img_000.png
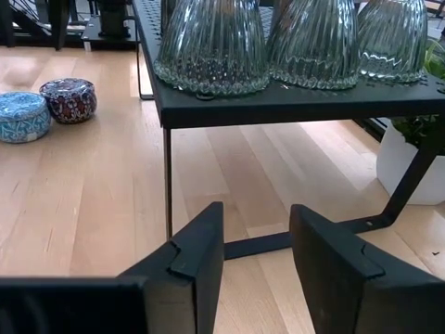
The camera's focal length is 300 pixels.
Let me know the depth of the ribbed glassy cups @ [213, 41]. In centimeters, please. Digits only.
15.5
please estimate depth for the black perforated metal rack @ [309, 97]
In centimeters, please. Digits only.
17.1
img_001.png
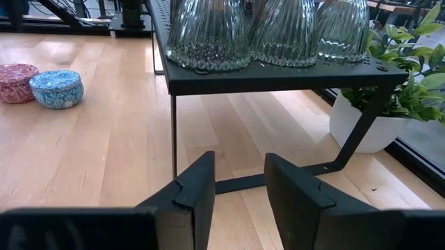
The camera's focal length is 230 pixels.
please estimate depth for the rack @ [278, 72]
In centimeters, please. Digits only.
17.3
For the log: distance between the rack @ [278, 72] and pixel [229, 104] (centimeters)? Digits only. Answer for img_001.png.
21.9
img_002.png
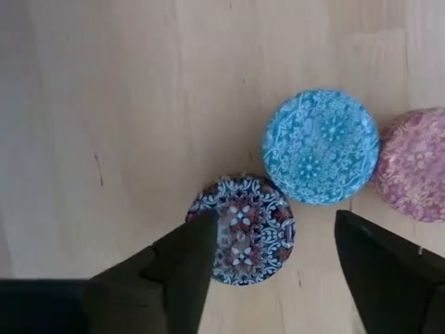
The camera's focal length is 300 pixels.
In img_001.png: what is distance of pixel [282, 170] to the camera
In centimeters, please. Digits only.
8.4
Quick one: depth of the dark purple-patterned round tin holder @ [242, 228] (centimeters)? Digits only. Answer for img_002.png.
15.7
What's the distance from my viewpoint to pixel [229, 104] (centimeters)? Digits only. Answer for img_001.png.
38.9
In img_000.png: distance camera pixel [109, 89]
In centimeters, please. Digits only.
47.9
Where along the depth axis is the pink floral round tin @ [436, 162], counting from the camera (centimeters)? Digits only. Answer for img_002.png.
14.7
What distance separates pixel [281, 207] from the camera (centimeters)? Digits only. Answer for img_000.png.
29.3
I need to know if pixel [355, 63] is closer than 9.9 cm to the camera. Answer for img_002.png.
No.
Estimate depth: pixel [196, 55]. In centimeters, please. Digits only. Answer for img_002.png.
19.1
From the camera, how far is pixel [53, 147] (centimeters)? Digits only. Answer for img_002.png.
20.8
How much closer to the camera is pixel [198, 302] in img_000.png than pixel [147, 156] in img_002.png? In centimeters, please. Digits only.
13.8
